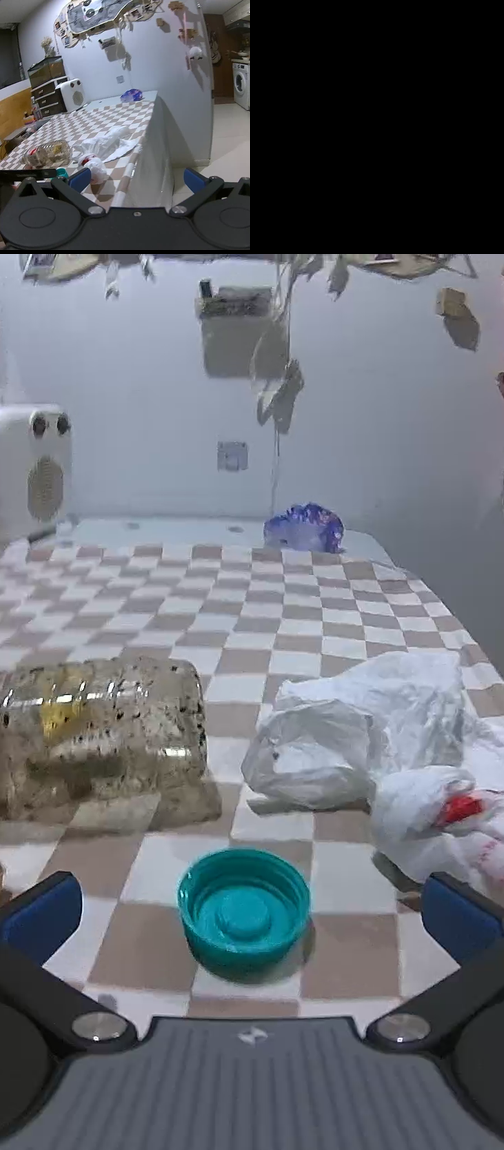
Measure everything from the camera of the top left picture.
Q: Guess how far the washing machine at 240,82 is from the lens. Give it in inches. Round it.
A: ~75 in
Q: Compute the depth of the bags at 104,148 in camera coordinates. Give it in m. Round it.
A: ~0.38 m
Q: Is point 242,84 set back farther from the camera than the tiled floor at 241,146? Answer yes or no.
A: yes
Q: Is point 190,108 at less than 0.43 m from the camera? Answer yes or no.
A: no
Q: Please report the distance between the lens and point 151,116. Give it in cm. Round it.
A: ~57 cm
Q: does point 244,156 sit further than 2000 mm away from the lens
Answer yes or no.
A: no
